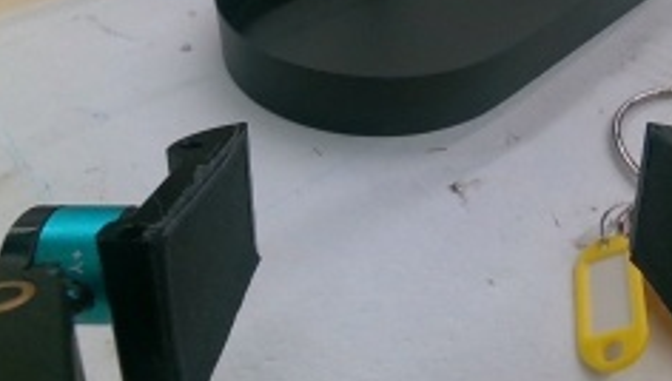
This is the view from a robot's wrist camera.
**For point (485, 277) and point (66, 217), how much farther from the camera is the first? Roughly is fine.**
about 0.12 metres

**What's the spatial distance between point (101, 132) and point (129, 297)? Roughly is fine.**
about 0.20 metres

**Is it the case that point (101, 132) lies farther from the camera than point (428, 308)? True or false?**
true

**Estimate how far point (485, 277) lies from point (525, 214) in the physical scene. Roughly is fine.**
about 0.03 metres

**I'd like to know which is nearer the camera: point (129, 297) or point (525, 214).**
point (129, 297)

